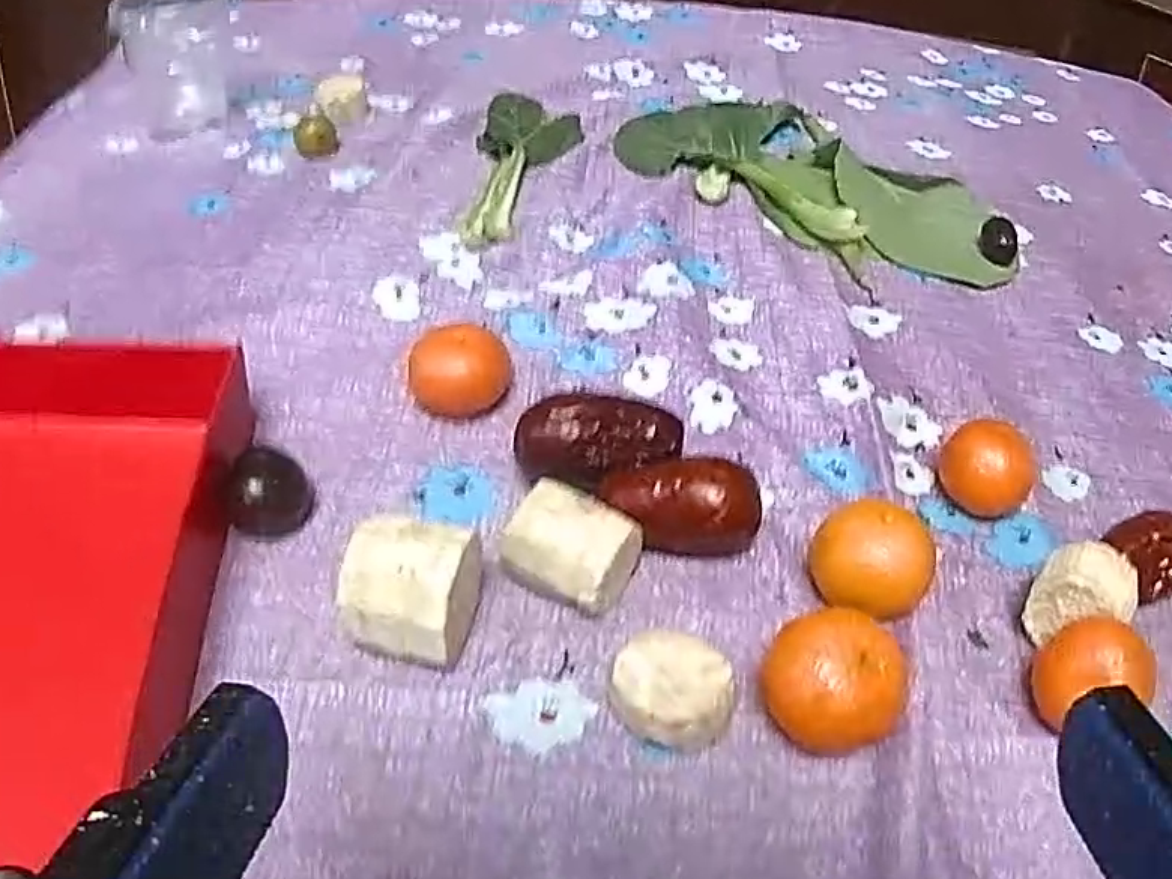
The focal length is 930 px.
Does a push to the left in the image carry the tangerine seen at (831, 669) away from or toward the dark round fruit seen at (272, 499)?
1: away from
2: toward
2
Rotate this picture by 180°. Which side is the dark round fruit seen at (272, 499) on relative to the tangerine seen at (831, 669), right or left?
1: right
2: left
1
